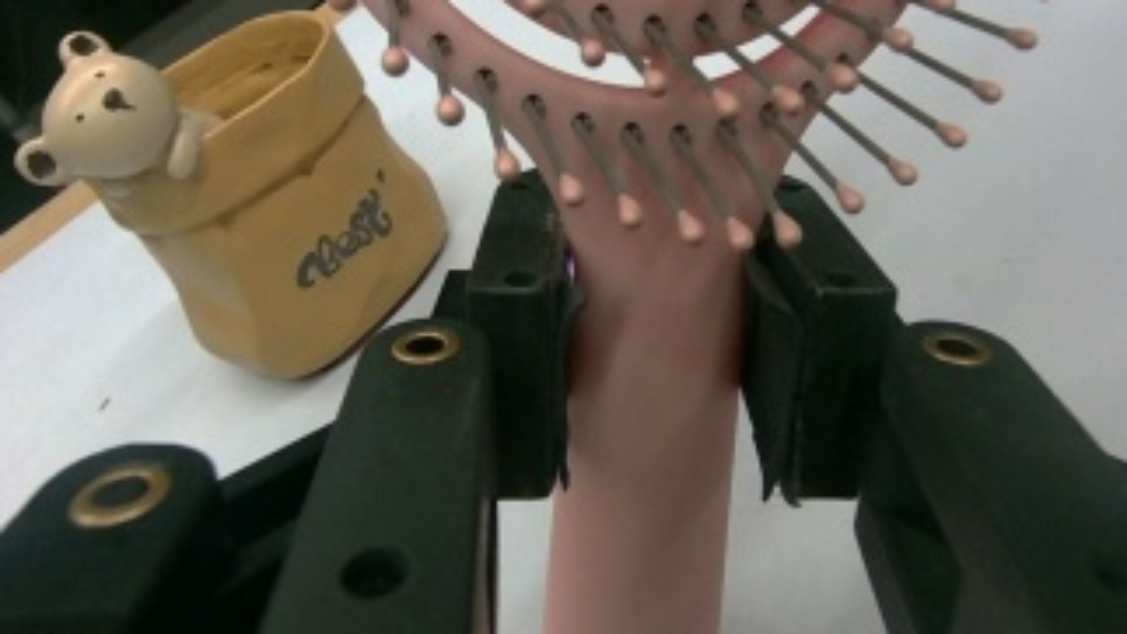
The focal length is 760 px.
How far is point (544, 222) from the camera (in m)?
0.096
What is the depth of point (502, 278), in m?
0.082
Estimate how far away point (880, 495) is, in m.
0.081
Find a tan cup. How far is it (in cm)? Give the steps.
Position in the image: (292, 236)
Edge pixels: (166, 271), (382, 127)
Size in pixels = sqrt((382 - 166)**2 + (271 - 127)**2) = 260 px
True size ~ 6.9 cm
Depth = focal length * true size / size in pixels = 760 * 6.9 / 260 = 20.2 cm
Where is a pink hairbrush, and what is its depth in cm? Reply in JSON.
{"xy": [663, 148], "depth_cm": 8.6}
